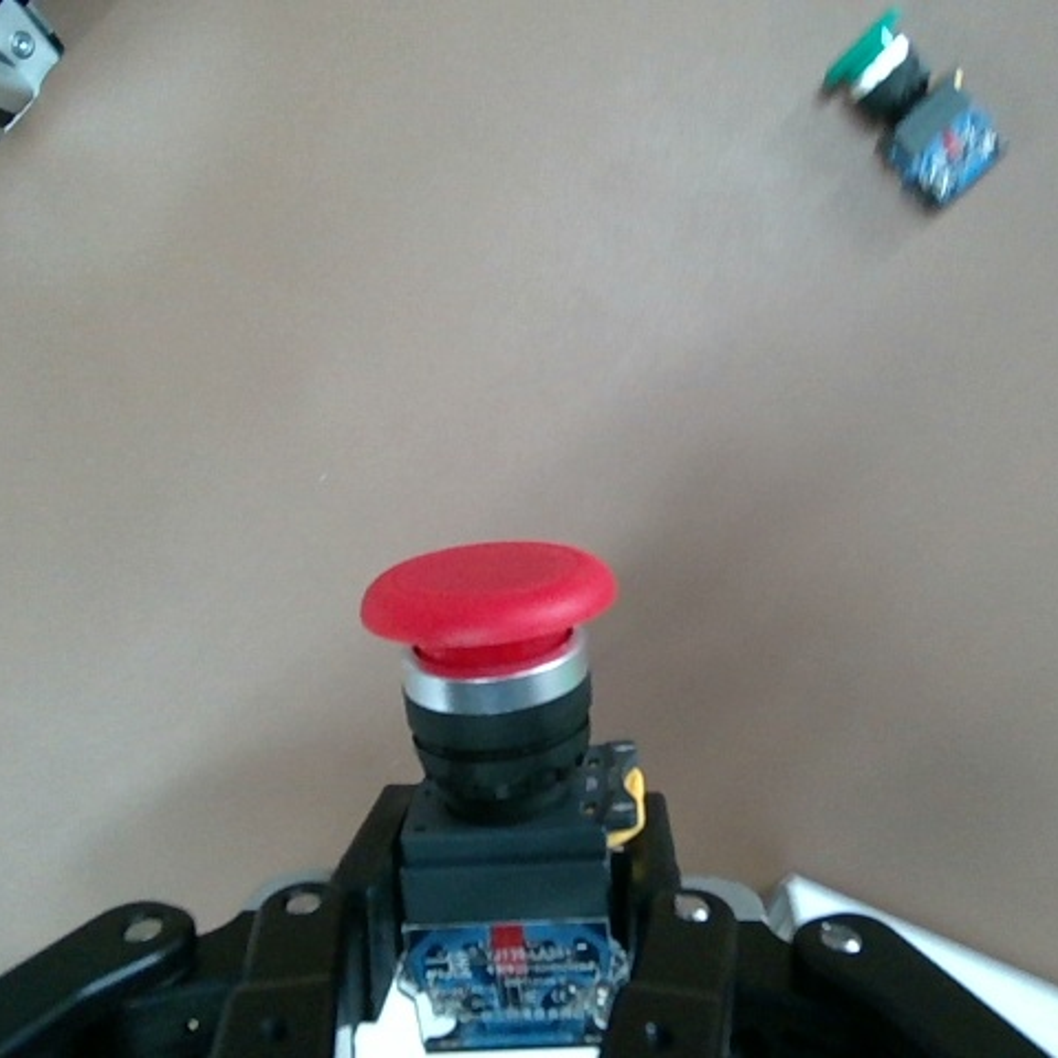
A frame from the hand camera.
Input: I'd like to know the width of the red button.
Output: About 3.6 cm
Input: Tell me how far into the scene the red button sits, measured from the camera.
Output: About 12.3 cm
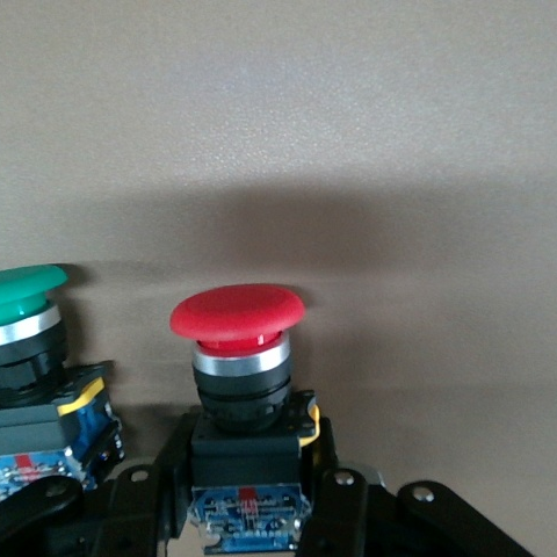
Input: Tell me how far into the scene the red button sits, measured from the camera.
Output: About 12.3 cm
